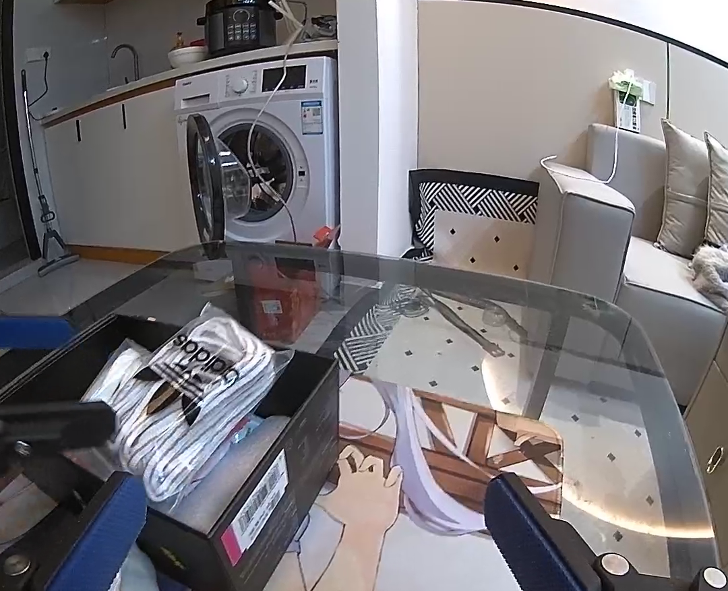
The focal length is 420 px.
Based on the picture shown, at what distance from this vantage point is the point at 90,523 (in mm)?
64

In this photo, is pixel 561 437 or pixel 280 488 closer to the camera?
pixel 280 488

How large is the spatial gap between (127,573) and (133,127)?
188.6 cm

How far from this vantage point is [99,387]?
19.5 cm

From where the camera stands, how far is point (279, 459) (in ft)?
0.51

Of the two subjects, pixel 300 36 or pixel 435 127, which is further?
pixel 435 127

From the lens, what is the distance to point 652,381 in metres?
0.33

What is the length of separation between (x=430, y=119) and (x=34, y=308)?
1911mm

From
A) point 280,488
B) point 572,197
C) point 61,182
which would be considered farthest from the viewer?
point 61,182

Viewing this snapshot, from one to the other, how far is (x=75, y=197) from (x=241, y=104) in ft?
4.30

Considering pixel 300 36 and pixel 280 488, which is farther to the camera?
pixel 300 36

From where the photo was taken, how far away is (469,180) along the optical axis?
5.351 ft

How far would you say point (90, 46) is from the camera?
1.81m

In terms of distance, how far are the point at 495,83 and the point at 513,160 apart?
12.62 inches

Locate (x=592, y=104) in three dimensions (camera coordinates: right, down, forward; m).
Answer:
(0.900, -0.777, 1.322)

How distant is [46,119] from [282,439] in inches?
98.89

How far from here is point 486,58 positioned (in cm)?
140.8

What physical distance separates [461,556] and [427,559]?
0.02m

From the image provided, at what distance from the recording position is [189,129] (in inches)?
46.60

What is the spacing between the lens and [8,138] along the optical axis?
1.58 meters

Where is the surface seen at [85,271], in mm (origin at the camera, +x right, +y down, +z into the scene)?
(-1439, -179, 1816)

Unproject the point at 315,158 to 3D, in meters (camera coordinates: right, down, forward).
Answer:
(-0.142, -0.433, 1.242)

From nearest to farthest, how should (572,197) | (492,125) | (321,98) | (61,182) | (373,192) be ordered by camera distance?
(572,197)
(321,98)
(373,192)
(492,125)
(61,182)
